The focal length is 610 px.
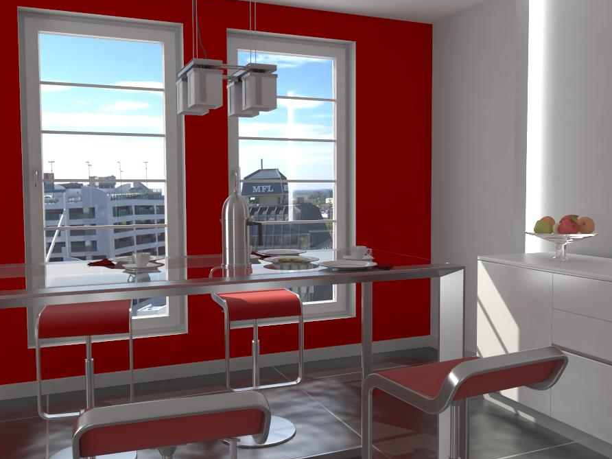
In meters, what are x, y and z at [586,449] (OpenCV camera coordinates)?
(1.39, 1.08, 3.00)

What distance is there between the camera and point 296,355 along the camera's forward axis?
178 inches

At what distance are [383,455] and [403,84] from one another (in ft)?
9.51

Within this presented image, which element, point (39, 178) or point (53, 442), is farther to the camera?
point (39, 178)

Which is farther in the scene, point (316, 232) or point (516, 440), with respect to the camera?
point (316, 232)

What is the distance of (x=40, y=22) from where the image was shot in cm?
384

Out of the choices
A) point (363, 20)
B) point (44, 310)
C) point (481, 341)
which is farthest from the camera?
point (363, 20)

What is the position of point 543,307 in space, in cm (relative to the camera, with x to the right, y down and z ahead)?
(125, 41, 319)

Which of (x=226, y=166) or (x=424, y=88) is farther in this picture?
(x=424, y=88)

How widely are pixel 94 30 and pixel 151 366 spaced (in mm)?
2254

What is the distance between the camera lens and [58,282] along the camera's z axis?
6.21 ft

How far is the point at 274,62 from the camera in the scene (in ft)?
14.7

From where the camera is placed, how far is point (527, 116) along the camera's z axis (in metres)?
4.05

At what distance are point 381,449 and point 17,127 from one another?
2.83 metres

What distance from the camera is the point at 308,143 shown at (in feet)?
15.1

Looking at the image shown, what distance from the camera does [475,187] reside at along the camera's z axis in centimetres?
441

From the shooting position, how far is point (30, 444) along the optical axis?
3.10m

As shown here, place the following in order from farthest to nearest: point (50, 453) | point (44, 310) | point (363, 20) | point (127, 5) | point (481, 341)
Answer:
point (363, 20) → point (127, 5) → point (481, 341) → point (50, 453) → point (44, 310)

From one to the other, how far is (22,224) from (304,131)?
6.71 ft

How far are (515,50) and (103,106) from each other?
2742 millimetres

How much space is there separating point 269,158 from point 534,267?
2.08 metres

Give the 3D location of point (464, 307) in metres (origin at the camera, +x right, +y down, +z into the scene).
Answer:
(0.59, 0.29, 2.25)

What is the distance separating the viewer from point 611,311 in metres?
2.80
